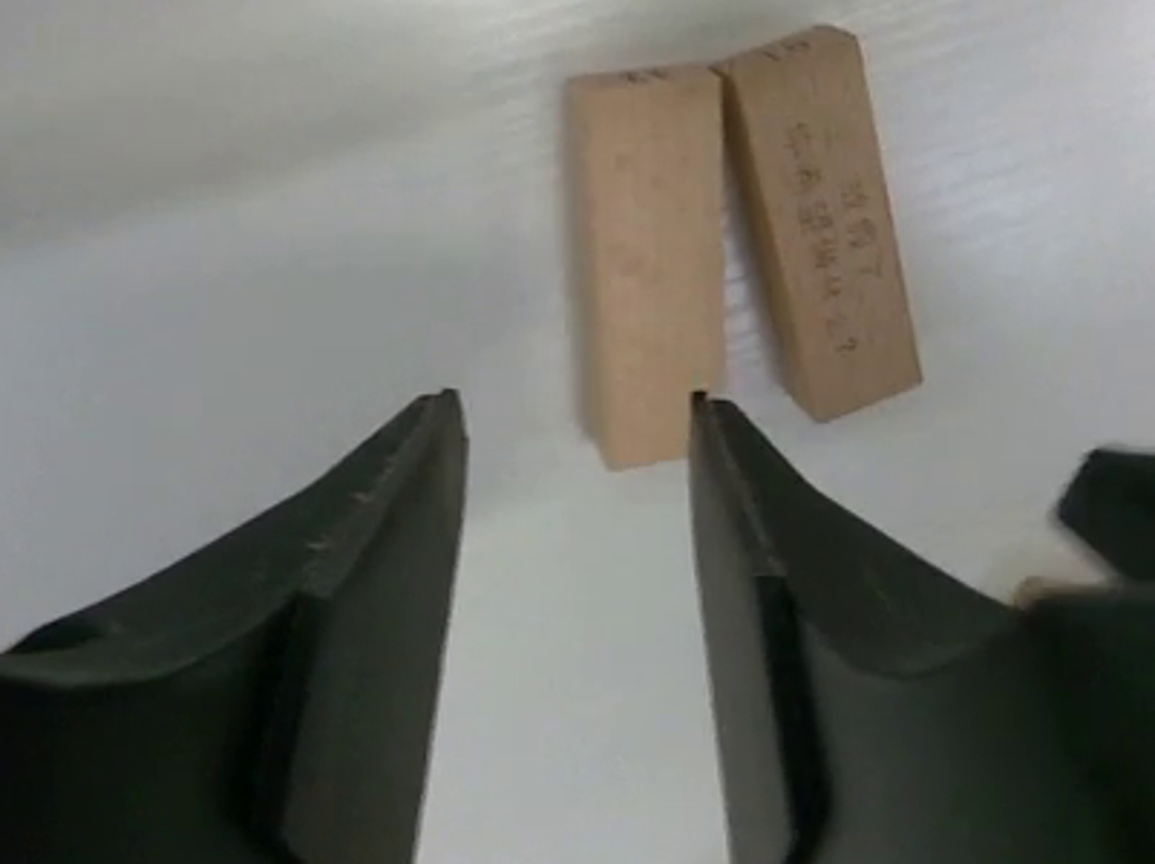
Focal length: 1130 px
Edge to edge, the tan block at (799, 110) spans 2.6 centimetres.
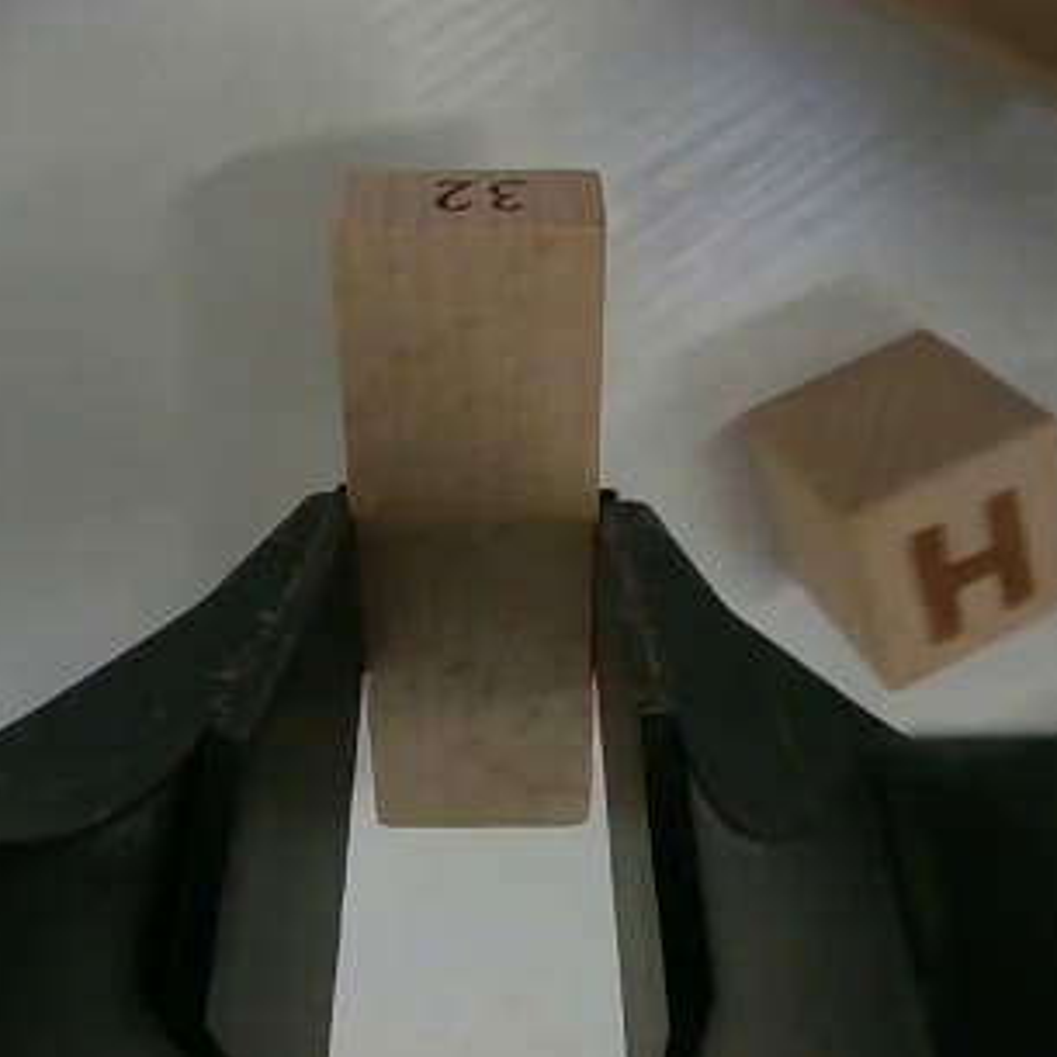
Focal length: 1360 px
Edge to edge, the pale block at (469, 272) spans 2.4 centimetres.
